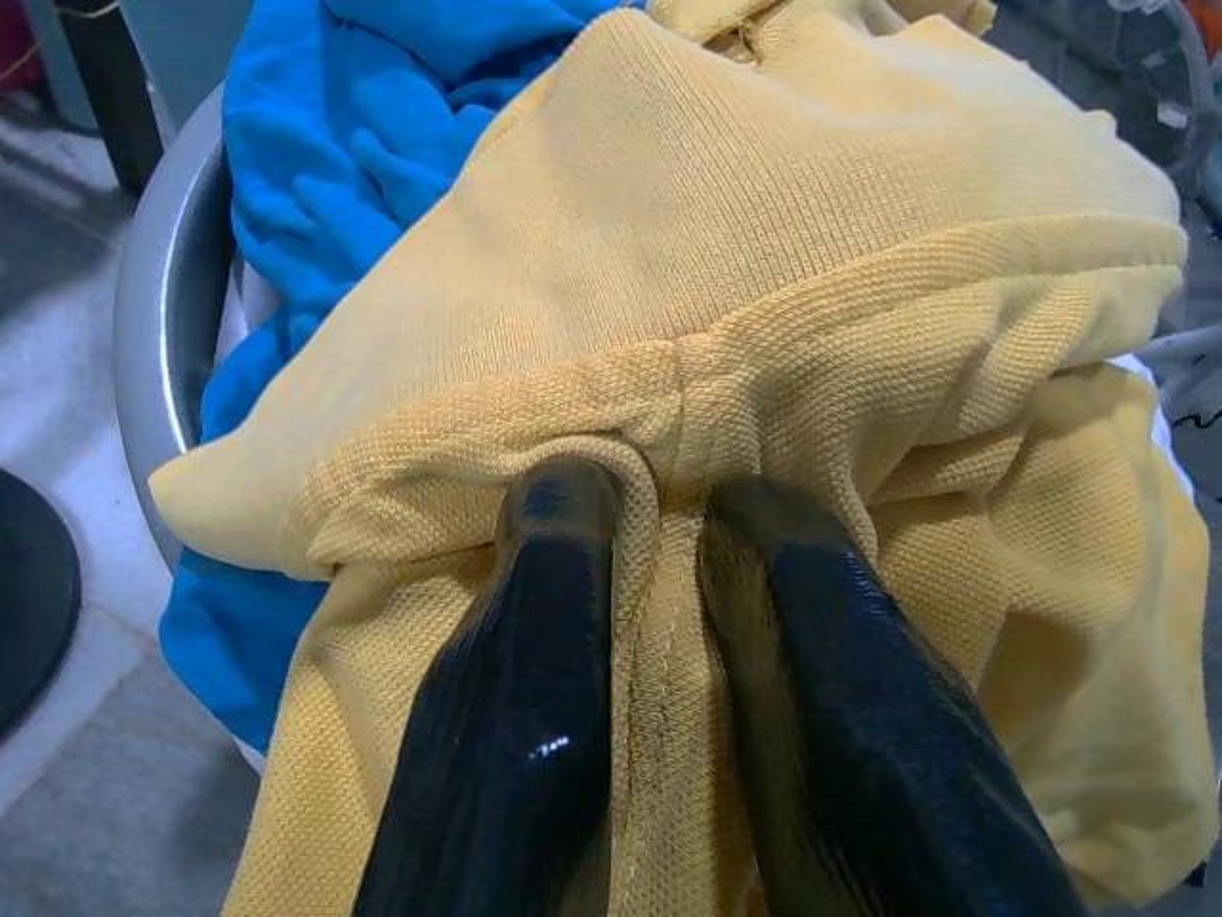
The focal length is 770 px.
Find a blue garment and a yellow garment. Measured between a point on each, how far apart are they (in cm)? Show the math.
Blue garment: pixel (358, 100), depth ≈ 18.4 cm
Yellow garment: pixel (842, 266), depth ≈ 9.4 cm
Difference in the image plane ≈ 10.9 cm
Depth difference = 18.4 − 9.4 = 9.0 cm
Straight-line distance = √(difference in the image plane² + depth difference²) = √(10.9² + 9.0²) = 14.1 cm
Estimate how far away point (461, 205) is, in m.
0.149
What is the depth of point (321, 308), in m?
0.167
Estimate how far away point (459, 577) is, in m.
0.102
